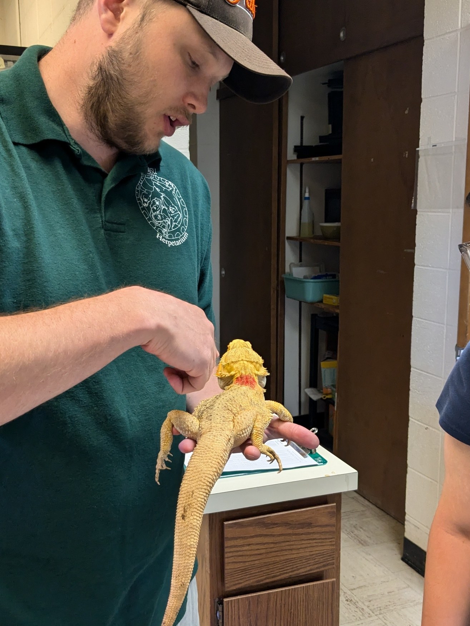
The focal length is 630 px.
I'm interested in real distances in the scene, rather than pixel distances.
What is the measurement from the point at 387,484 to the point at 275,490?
6.59 feet

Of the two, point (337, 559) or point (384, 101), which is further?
point (384, 101)

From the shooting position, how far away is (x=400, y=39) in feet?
10.6

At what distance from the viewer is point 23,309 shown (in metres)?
0.97

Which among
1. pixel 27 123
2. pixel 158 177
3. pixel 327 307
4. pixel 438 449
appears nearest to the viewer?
pixel 27 123

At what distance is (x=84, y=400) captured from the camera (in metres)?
1.02

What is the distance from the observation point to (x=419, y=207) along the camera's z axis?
10.0 feet

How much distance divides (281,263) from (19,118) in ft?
12.2

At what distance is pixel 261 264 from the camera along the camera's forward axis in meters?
4.90

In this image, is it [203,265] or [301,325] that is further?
[301,325]

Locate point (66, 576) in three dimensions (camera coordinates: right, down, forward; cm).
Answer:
(-28, 44, 105)

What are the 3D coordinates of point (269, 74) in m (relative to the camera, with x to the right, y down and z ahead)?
(0.06, -0.44, 1.15)

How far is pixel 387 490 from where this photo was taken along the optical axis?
3650 mm

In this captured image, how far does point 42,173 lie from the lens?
1.03 metres

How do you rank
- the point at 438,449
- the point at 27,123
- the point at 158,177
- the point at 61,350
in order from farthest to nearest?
the point at 438,449
the point at 158,177
the point at 27,123
the point at 61,350

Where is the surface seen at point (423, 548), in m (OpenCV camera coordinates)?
(0.92, 1.16, 3.09)

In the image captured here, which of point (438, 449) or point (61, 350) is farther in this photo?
point (438, 449)

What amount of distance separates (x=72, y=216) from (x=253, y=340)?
4087 millimetres

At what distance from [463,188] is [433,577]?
1928 millimetres

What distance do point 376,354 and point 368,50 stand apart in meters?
1.72

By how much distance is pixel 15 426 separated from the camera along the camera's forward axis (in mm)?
981

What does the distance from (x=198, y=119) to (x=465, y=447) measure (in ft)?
15.6

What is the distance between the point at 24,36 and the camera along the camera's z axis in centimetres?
469
